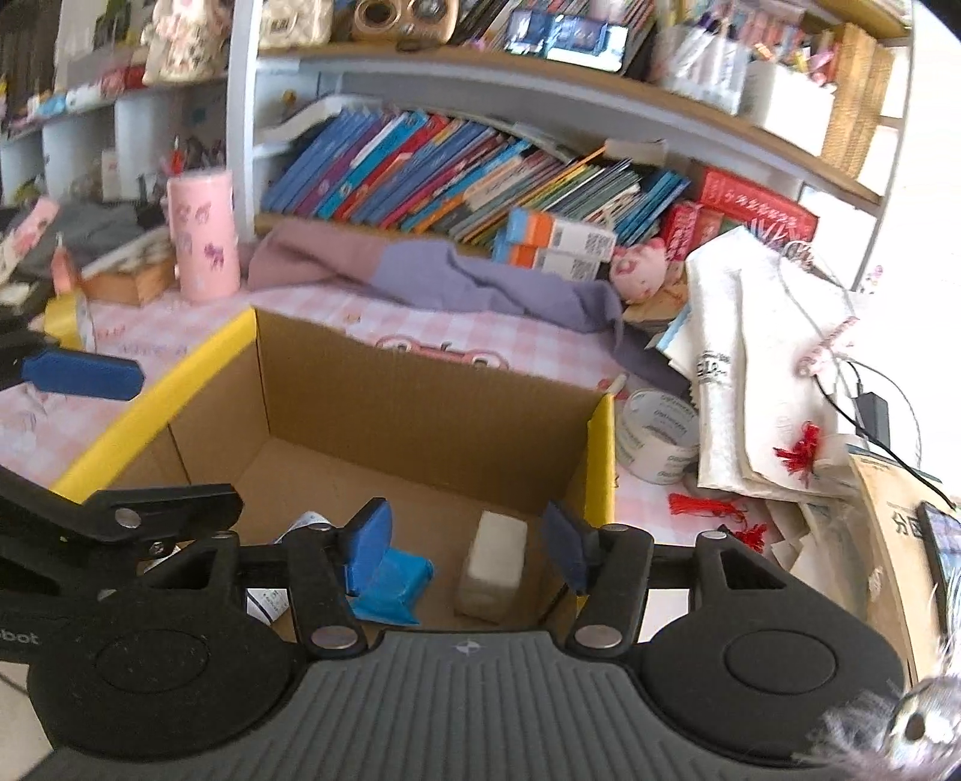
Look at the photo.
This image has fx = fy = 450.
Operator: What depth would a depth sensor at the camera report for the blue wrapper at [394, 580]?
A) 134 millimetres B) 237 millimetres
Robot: B
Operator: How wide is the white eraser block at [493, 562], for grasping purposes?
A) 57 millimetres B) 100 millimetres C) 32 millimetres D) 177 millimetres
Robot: C
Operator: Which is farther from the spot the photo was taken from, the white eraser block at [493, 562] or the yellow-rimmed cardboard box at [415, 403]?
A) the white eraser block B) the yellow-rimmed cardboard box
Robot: B
